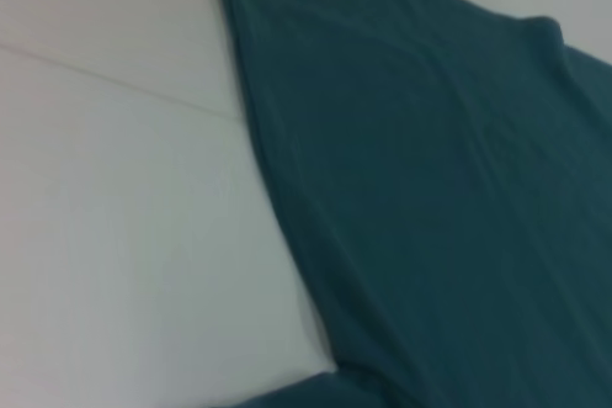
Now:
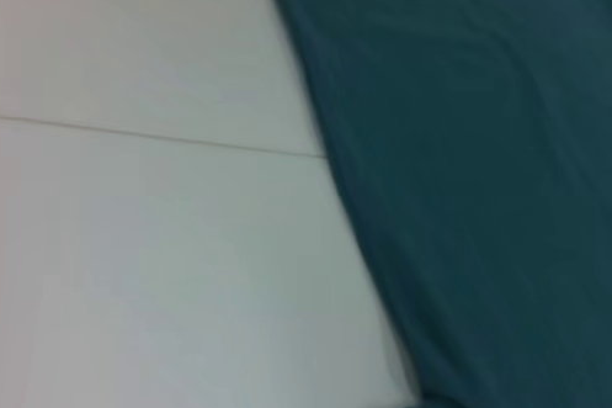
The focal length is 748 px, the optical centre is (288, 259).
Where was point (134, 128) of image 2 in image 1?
[39, 49]
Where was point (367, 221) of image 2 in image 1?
[281, 185]
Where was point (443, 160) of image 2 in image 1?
[364, 145]
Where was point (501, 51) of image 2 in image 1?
[429, 61]
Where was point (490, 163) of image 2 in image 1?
[409, 156]
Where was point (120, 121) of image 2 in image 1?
[23, 38]
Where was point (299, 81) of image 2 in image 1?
[226, 44]
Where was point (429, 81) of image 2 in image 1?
[356, 72]
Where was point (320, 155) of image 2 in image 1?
[239, 116]
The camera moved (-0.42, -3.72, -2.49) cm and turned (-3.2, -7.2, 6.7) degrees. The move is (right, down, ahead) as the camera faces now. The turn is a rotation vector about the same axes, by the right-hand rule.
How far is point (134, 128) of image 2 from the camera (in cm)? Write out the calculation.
Match in image 1: (39, 49)
Lens distortion: small
With the camera's turn undone = (39, 49) rotated by (3.2, 7.2, -6.7) degrees = (112, 36)
Parallax in y = 36 − 128 = -92 px
Pixels from centre = 36 − 259 = -223 px
Depth = (focal length × move down − pixels from centre × move ahead) / parallax = (748 × (-3.72) − (-223) × (-2.49)) / (-92) = (-2782.56 − 555.27) / (-92) = -3337.83 / (-92) = 36.3 cm
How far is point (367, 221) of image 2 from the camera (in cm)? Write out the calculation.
Match in image 1: (281, 185)
Lens distortion: small
With the camera's turn undone = (281, 185) rotated by (3.2, 7.2, -6.7) degrees = (364, 138)
Parallax in y = 138 − 221 = -83 px
Pixels from centre = 138 − 259 = -121 px
Depth = (focal length × move down − pixels from centre × move ahead) / parallax = (748 × (-3.72) − (-121) × (-2.49)) / (-83) = (-2782.56 − 301.29) / (-83) = -3083.85 / (-83) = 37.2 cm
